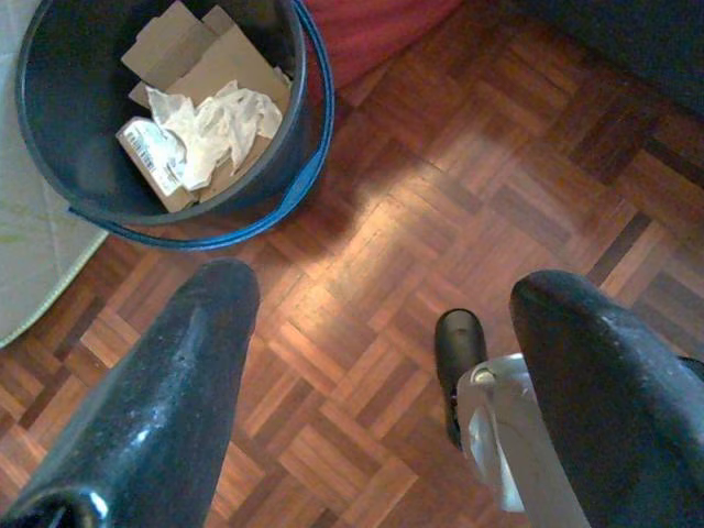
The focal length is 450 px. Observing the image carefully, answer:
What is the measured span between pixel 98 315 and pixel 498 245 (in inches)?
24.73

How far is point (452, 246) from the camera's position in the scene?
0.652 meters

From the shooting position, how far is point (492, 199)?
25.57 inches

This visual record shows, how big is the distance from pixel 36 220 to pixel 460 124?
604 mm

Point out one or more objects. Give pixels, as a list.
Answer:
- dark bin [314, 122]

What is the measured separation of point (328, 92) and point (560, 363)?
1.543ft

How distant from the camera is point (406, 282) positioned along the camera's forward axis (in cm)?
65.6

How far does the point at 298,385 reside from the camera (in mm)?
664

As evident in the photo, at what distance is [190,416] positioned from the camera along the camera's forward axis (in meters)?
0.061

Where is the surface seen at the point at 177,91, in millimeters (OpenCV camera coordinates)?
(-225, -221, 573)

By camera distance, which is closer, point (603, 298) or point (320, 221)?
point (603, 298)

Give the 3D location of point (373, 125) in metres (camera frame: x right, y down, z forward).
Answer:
(0.032, -0.210, 0.682)

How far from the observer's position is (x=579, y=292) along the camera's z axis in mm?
82

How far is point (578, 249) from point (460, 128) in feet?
0.803

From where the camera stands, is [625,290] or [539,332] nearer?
[539,332]

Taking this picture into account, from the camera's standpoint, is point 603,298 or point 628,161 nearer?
point 603,298

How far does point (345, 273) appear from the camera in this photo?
0.669m

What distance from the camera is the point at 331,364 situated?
660 mm
